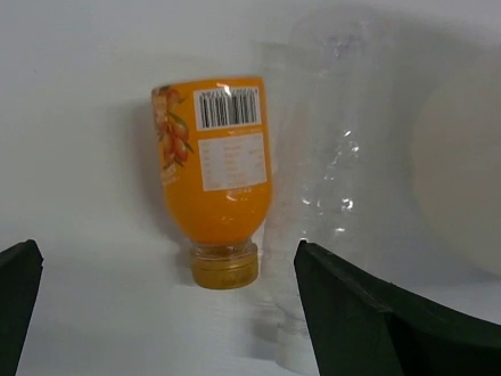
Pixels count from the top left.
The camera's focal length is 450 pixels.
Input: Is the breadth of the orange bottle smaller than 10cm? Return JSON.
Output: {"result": true}
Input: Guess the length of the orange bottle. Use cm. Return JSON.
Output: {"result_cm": 11.3}
